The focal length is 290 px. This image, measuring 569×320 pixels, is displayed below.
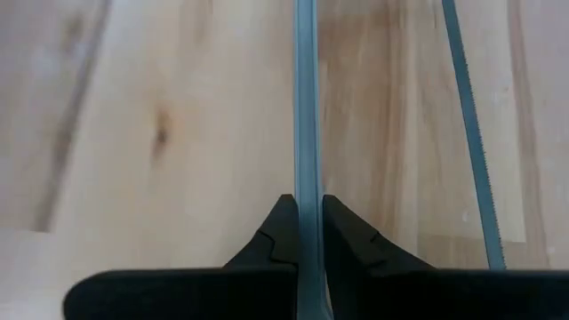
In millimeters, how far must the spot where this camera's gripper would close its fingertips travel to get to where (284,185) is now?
30

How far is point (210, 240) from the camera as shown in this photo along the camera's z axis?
0.134 meters

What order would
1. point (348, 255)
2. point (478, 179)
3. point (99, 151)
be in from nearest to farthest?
point (348, 255)
point (478, 179)
point (99, 151)

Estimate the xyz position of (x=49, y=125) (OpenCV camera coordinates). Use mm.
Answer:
(-132, -21, 159)

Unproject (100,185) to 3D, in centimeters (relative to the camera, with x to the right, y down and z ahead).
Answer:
(-9.5, 1.2, 14.7)

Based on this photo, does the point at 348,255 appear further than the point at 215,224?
No

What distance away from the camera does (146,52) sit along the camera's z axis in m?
0.162

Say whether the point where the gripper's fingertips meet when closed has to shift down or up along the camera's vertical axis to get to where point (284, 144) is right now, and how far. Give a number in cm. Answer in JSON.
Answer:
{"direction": "up", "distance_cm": 2.8}

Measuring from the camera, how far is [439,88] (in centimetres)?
13.7

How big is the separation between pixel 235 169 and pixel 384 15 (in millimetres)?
111

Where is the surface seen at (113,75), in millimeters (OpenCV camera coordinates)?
(-98, -49, 161)

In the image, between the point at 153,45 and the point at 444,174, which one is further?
the point at 153,45

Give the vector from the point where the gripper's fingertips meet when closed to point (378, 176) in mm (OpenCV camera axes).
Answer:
(32, -13, 22)

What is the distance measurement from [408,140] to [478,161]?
0.031 m

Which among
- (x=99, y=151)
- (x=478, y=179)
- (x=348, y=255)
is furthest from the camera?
(x=99, y=151)

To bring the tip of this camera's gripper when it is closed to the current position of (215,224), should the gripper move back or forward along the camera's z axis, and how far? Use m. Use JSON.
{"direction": "forward", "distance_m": 0.026}

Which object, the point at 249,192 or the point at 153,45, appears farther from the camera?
the point at 153,45

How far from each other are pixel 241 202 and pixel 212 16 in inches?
4.20

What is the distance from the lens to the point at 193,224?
0.136m

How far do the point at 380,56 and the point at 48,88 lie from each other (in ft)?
0.610

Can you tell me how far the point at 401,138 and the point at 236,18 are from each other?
0.110m

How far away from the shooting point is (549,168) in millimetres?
123

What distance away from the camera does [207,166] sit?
0.142 meters

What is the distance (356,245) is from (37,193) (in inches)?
6.65

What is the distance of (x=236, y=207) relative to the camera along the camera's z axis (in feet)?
0.445

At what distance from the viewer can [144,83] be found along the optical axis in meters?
0.157

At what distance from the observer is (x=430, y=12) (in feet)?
0.480
